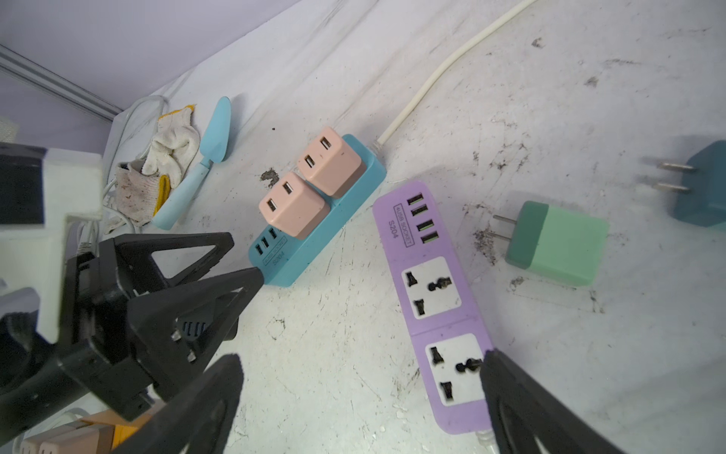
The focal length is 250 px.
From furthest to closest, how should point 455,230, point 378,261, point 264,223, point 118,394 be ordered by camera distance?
1. point 264,223
2. point 378,261
3. point 455,230
4. point 118,394

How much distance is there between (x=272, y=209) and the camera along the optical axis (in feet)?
0.669

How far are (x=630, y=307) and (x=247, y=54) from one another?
0.535 meters

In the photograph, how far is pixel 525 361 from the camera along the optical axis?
6.82 inches

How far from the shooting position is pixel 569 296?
17.2 centimetres

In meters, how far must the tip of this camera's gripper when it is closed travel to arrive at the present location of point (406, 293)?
0.101

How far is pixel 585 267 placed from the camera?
0.152 meters

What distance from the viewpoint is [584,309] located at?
16.7 cm

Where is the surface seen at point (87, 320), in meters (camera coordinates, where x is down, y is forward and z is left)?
(0.052, 0.142, 0.151)

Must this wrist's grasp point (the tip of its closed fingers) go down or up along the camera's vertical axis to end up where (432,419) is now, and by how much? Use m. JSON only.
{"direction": "down", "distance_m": 0.087}

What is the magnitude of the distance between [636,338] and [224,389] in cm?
22.4

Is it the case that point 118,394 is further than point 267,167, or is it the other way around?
point 267,167

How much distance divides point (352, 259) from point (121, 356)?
0.556 ft

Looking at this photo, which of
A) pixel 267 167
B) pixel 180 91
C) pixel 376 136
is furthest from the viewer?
pixel 180 91

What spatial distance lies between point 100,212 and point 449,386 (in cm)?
22.3

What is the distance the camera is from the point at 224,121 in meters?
0.371

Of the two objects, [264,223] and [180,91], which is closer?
[264,223]

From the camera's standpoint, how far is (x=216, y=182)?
37.5 cm

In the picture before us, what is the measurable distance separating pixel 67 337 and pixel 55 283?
2.6 centimetres

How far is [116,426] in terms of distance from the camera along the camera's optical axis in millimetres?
290

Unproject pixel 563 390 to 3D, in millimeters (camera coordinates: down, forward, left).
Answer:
(101, 162, -130)

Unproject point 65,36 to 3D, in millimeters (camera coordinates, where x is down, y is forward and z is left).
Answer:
(-319, 475, 547)

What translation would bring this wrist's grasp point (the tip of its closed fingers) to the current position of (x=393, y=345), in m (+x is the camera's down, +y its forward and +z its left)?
(0.047, 0.118, -0.030)

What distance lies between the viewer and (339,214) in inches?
9.65

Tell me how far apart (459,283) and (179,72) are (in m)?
0.676

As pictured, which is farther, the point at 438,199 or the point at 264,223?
the point at 264,223

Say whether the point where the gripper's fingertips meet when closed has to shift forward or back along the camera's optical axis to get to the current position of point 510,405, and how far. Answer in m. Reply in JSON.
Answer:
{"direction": "back", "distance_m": 0.021}
